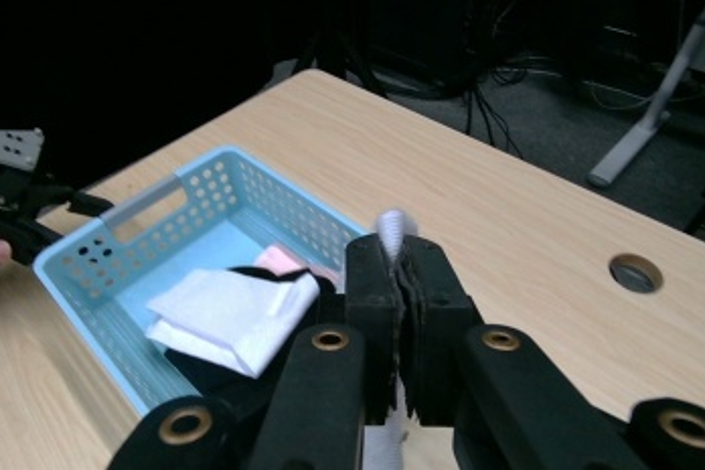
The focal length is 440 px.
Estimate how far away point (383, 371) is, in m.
0.081
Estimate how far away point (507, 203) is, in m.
0.496
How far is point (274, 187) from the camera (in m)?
0.433
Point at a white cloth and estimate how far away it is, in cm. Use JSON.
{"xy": [231, 312], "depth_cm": 38.2}
